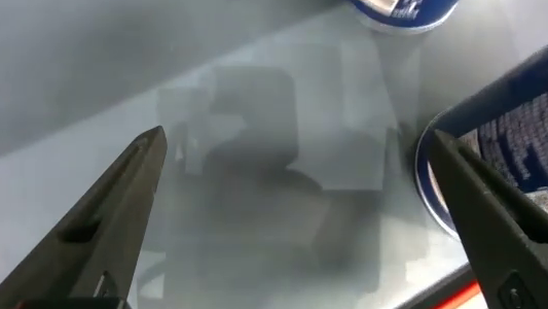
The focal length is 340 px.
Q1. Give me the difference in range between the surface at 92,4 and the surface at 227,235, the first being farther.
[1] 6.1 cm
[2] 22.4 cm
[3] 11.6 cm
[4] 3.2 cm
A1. [4] 3.2 cm

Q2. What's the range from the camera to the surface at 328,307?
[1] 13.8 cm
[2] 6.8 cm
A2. [1] 13.8 cm

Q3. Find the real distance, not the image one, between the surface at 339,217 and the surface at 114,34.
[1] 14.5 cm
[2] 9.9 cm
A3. [1] 14.5 cm

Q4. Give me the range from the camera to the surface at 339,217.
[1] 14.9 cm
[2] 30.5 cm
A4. [1] 14.9 cm

